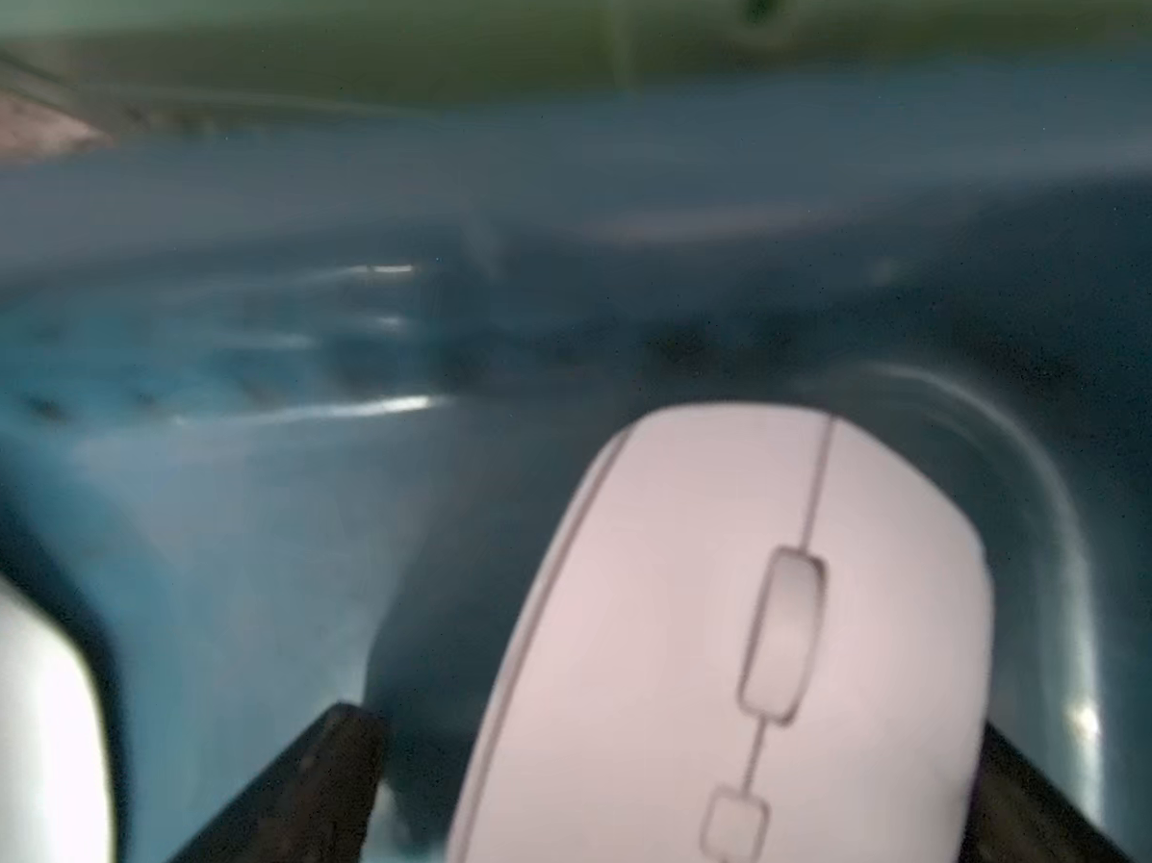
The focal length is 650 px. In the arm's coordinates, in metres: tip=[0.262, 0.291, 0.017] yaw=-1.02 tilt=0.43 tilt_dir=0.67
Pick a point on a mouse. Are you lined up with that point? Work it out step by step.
Mouse: at (720, 645)
Where the gripper would land: (640, 742)
Offset right in the image ≈ 0.010 m
Offset up in the image ≈ 0.026 m
Image right, in the arm's axes = (cos(yaw), sin(yaw)) = (cos(-1.02), sin(-1.02)) = (0.523, -0.852)
Image up, in the arm's axes = (-sin(yaw), cos(yaw)) = (0.852, 0.523)
Move = offset right × image right + offset up × image up = 0.010 × (0.523, -0.852) + 0.026 × (0.852, 0.523) = (0.027, 0.005) m
Target = tip + move = (0.262, 0.291) + (0.027, 0.005) = (0.289, 0.296) m
Distance to move = √(0.027² + 0.005²) = 0.027 m
Lined up (within 0.02 m)? 0.027 ≥ 0.02, so no
